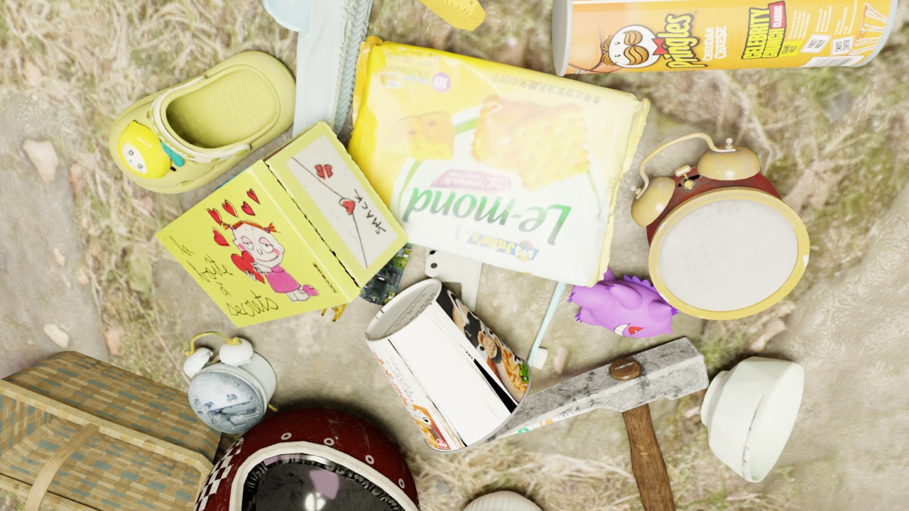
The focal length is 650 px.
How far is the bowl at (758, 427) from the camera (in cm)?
60.7
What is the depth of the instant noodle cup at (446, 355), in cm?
60.5
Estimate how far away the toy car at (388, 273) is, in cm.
62.7
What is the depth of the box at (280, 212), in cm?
54.8
